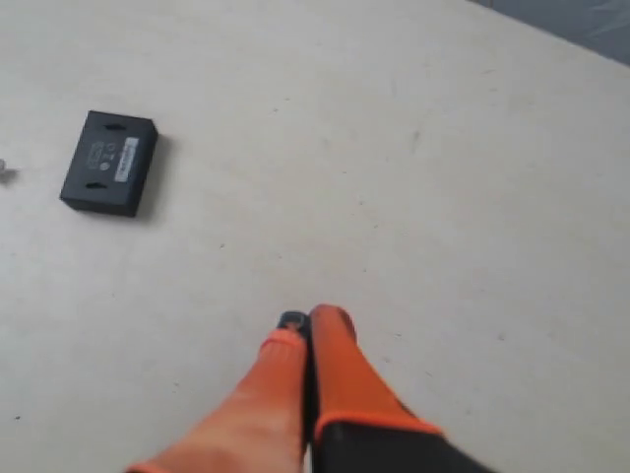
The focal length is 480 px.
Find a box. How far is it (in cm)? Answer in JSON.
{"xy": [109, 163], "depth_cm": 39.7}
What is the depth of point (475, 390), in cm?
35.1
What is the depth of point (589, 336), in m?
0.36
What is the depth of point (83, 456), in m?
0.34
